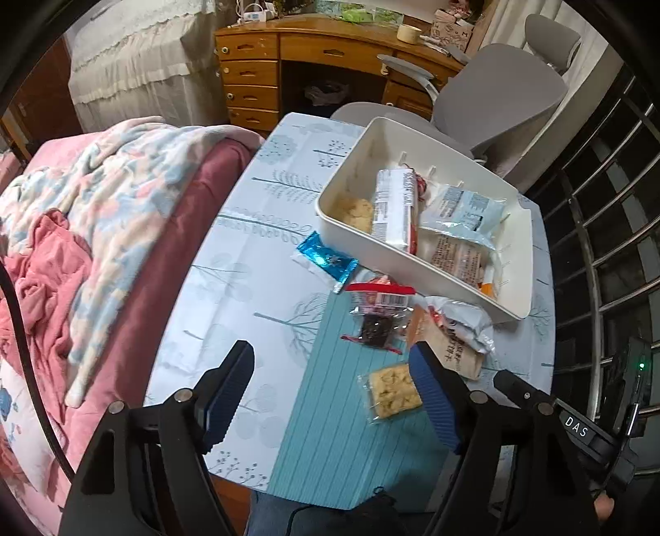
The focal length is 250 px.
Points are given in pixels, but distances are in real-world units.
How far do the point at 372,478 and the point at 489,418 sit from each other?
0.912ft

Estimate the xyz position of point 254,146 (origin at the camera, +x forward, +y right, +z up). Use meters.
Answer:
(0.664, -0.218, 0.398)

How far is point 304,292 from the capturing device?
0.33 m

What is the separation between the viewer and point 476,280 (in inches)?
11.78

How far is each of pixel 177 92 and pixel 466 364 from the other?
156.5 centimetres

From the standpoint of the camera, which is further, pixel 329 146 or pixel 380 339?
pixel 329 146

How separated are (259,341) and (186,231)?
390 mm

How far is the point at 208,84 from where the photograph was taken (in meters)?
0.92

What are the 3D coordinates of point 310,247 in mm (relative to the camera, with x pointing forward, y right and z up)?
(336, -23, 43)

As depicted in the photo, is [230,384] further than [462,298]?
No

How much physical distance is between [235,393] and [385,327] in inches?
9.22

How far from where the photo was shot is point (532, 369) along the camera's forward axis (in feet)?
1.03

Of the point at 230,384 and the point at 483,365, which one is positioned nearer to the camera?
the point at 230,384

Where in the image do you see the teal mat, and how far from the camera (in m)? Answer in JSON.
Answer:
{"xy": [330, 433], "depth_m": 0.269}

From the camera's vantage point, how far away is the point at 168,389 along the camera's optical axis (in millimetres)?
266

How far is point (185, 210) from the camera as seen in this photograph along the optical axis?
51.7cm

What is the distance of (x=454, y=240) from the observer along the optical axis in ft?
1.06

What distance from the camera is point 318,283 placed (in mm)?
334
